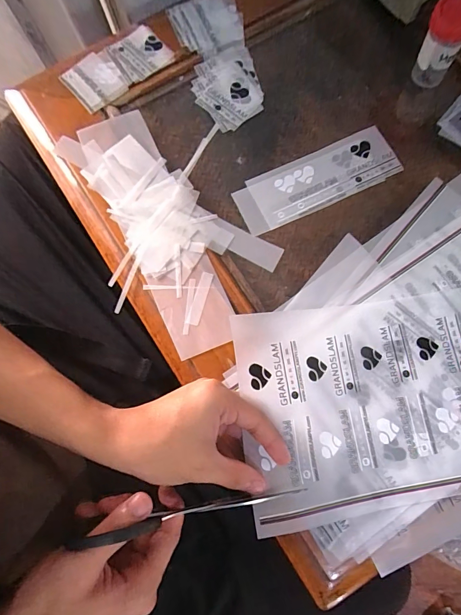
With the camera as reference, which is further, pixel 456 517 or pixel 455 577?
pixel 455 577

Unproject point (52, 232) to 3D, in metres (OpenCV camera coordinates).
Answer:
(-0.208, -0.085, 0.465)

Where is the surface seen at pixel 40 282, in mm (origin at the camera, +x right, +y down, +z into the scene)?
(-215, -25, 440)

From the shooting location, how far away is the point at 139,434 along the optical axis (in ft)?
0.857

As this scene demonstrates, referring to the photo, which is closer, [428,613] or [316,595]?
[316,595]

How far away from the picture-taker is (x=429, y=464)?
0.304 metres

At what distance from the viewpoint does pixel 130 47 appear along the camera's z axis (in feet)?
1.549

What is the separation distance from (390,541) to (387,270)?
256 millimetres

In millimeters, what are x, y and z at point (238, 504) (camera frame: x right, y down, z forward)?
(6, 160, 277)

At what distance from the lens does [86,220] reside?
42.5 cm

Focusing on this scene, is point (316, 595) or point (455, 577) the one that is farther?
point (455, 577)

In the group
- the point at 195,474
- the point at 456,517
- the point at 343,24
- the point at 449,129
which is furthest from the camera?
the point at 343,24

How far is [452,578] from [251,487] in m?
0.806

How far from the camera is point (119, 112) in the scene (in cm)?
45.6

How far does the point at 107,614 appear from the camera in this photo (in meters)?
0.233

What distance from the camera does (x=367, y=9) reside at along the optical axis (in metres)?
0.452

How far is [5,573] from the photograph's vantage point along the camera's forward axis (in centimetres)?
29.1

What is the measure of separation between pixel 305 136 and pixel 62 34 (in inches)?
16.77

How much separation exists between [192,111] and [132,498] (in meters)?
0.410

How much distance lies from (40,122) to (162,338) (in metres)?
0.297

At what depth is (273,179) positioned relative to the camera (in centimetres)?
41.1

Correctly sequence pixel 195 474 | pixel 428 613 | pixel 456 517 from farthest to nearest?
1. pixel 428 613
2. pixel 456 517
3. pixel 195 474

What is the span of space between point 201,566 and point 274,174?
1.344 feet
